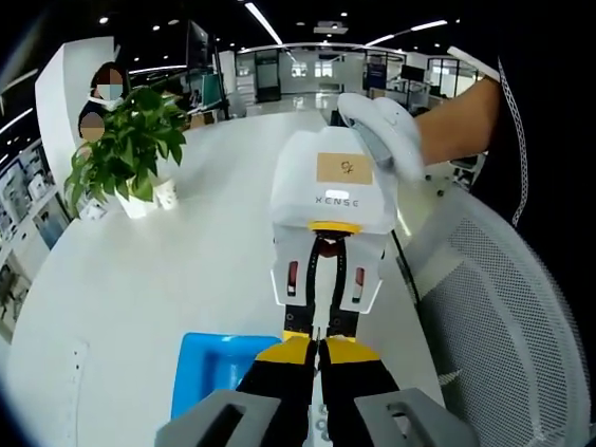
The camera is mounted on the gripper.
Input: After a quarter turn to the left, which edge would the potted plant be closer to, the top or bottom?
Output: bottom
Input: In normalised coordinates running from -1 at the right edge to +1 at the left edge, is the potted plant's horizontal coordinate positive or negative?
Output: positive
